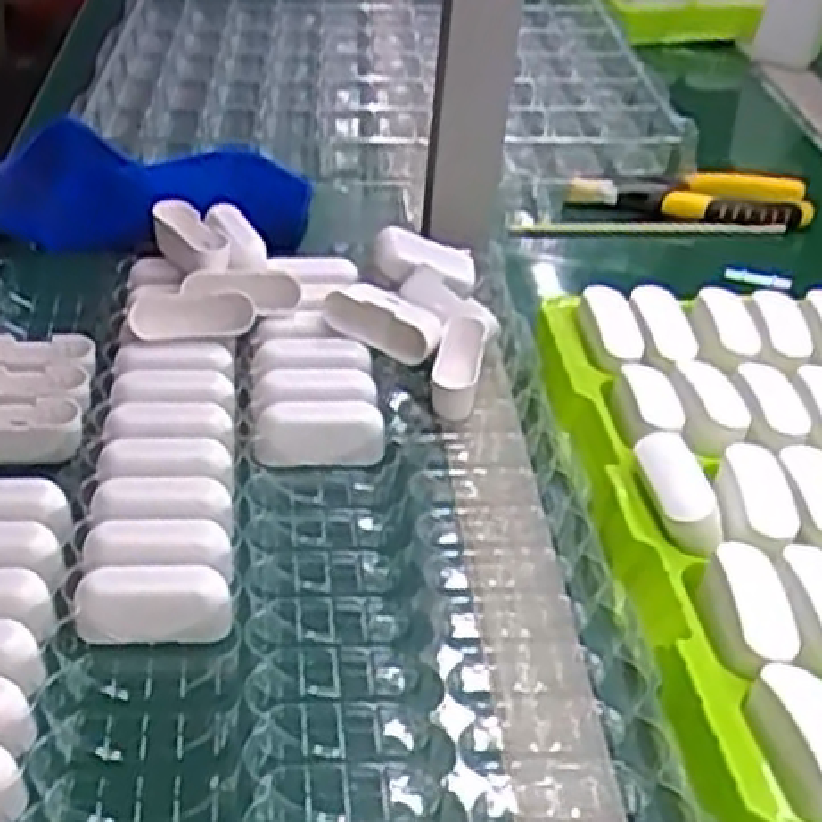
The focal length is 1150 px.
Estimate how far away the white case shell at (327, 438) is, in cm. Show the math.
Endpoints: (252, 435), (385, 433)
Physical size ≈ 6.6 cm
Apparent size = √((385 − 252)² + (435 − 433)²) = 133 px
Distance from the camera = focal length × physical size / apparent size = 1150 × 6.6 / 133 = 57.1 cm
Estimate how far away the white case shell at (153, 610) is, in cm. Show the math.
Endpoints: (72, 606), (233, 604)
Physical size ≈ 6.7 cm
Apparent size = √((233 − 72)² + (606 − 604)²) = 161 px
Distance from the camera = focal length × physical size / apparent size = 1150 × 6.7 / 161 = 47.9 cm
